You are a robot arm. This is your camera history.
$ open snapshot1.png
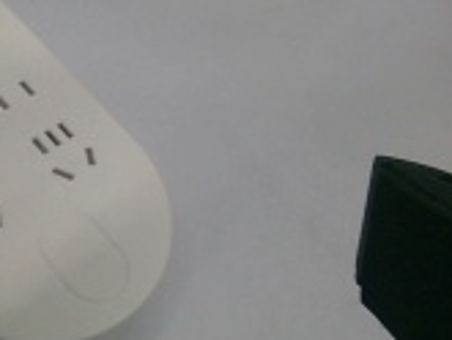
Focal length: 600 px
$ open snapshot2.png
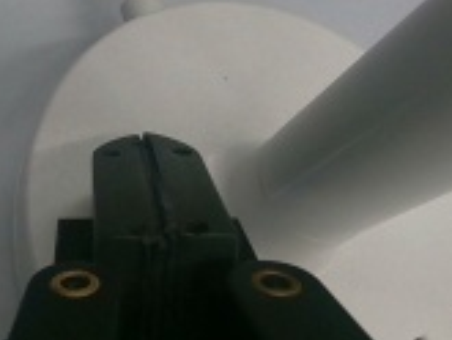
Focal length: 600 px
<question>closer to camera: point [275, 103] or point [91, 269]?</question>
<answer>point [91, 269]</answer>
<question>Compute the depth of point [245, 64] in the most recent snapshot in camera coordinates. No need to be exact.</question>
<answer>135 millimetres</answer>
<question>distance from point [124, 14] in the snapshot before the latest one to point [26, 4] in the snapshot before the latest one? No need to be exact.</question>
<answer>53 millimetres</answer>
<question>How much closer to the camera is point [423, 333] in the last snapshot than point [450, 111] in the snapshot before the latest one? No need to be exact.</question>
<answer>244 millimetres</answer>
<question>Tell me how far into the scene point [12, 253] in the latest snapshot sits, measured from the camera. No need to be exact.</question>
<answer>130 millimetres</answer>
